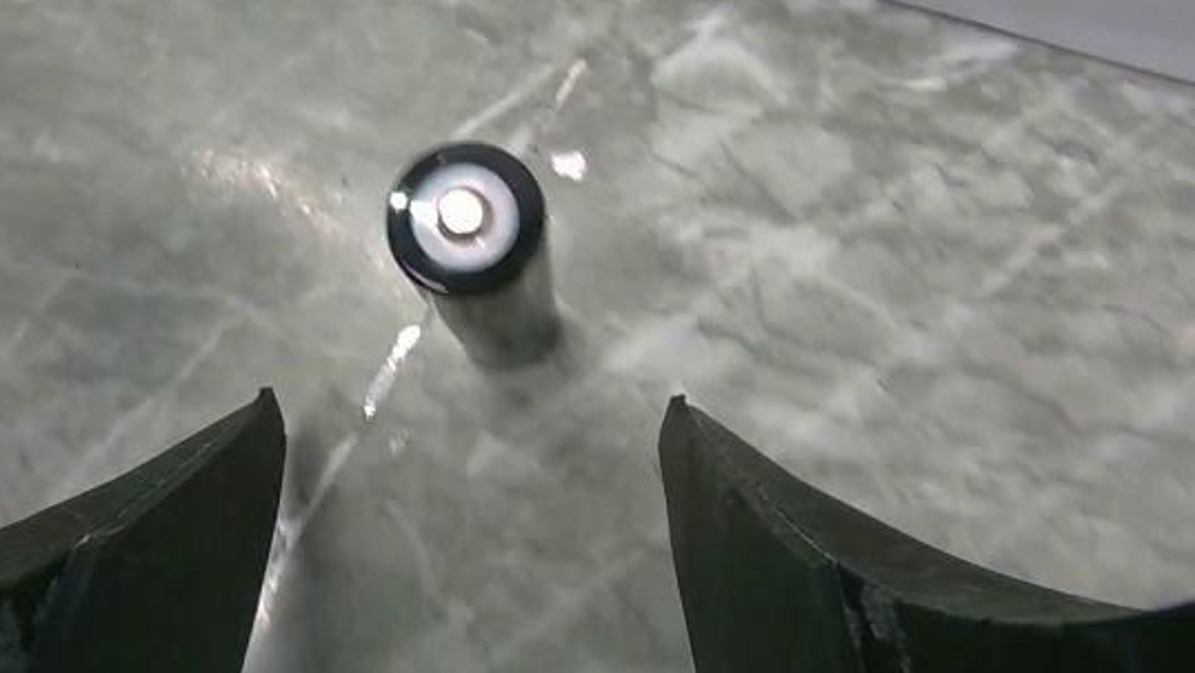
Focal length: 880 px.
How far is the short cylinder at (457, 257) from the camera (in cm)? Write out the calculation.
Actual size ≈ 1.6 cm
Opposite edges: (401, 264), (547, 247)
Size in pixels = √((547 - 401)² + (264 - 247)²) = 147 px
Depth = focal length · actual size / size in pixels = 880 · 1.6 / 147 = 9.6 cm
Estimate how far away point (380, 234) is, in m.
0.167
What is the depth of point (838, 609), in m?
0.071
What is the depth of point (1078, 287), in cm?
15.5
